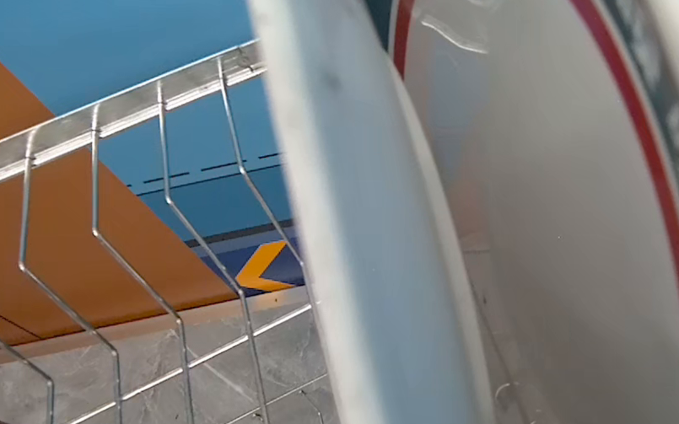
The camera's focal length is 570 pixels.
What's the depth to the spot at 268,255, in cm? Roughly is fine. 56 centimetres
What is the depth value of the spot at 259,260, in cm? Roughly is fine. 57 centimetres
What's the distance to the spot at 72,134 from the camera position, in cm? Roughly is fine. 24 centimetres
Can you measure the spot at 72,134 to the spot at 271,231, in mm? 300 millimetres
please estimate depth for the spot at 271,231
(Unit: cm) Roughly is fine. 53 centimetres
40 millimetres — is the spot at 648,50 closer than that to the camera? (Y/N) N
